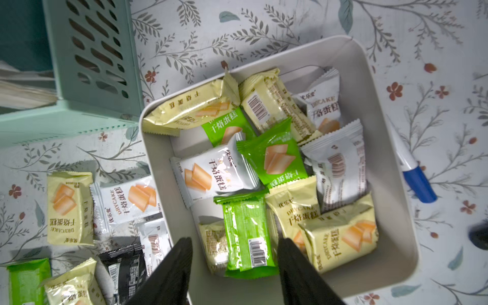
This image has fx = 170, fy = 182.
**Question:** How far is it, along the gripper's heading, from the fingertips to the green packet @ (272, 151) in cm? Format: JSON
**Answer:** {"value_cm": 7.1}

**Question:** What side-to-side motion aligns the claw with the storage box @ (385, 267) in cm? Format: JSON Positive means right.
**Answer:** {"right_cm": 12.2}

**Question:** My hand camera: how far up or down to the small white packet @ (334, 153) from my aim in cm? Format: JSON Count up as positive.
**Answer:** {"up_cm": 1.9}

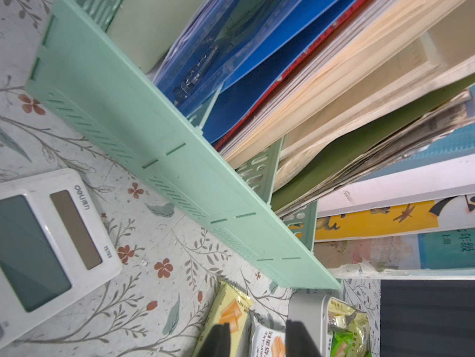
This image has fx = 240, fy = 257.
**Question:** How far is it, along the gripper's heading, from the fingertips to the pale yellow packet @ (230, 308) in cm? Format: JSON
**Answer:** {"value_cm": 10.8}

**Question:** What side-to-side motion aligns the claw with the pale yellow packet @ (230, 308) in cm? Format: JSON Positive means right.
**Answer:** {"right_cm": -2.4}

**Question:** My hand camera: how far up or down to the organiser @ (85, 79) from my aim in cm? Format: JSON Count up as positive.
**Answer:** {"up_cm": 8.5}

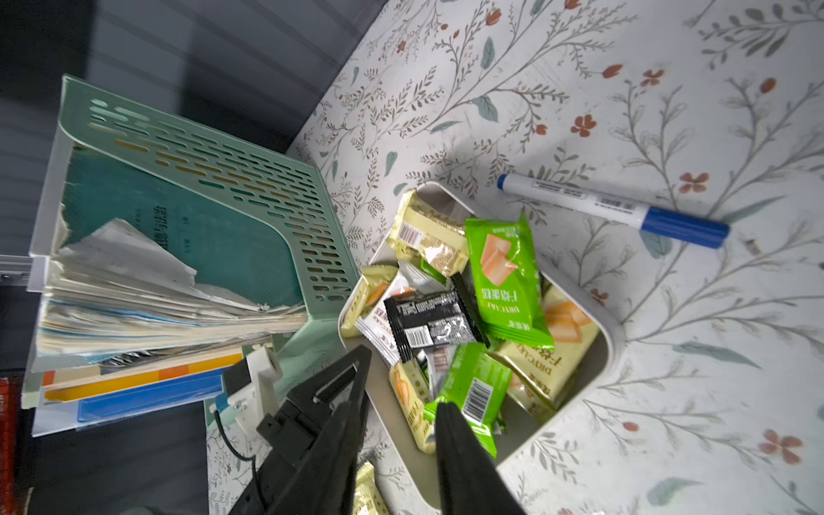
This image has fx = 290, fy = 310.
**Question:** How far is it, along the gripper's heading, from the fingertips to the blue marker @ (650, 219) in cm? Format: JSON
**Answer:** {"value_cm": 11.3}

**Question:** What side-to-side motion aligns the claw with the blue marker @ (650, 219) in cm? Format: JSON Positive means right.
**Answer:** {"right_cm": 16.0}

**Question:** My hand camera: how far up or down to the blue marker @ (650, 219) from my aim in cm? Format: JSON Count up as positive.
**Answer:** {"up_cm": 2.3}

